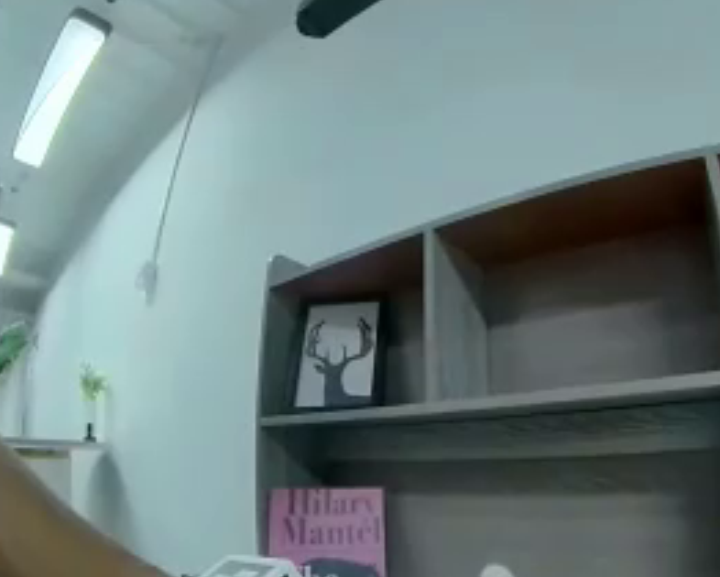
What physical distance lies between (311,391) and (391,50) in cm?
79.6

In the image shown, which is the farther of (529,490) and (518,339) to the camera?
(518,339)

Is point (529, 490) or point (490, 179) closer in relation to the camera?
point (529, 490)

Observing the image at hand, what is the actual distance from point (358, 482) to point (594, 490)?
1.192 feet

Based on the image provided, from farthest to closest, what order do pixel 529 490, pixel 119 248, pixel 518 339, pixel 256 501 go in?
1. pixel 119 248
2. pixel 256 501
3. pixel 518 339
4. pixel 529 490

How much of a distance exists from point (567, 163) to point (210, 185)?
1.183 meters

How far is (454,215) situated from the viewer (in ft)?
1.551

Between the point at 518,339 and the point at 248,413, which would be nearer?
the point at 518,339

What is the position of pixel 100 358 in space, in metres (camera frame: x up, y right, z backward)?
(-0.262, -1.194, -1.860)

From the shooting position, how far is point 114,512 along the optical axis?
4.593 ft

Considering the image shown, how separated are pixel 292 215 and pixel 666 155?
799mm

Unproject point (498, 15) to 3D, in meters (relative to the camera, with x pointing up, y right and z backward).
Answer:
(0.558, 0.237, -0.766)

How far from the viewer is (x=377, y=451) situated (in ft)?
1.947

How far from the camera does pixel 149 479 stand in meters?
1.206

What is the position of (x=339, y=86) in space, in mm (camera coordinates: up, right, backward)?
(504, -67, -1065)

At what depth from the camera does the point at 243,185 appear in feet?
4.078

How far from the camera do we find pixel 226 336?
1.055 metres

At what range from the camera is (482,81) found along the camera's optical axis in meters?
0.726

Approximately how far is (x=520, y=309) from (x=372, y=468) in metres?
0.325

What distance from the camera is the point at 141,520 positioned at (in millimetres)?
1205

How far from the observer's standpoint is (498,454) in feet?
1.512

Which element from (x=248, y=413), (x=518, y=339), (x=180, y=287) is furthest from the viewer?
(x=180, y=287)

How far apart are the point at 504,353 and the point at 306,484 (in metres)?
0.373
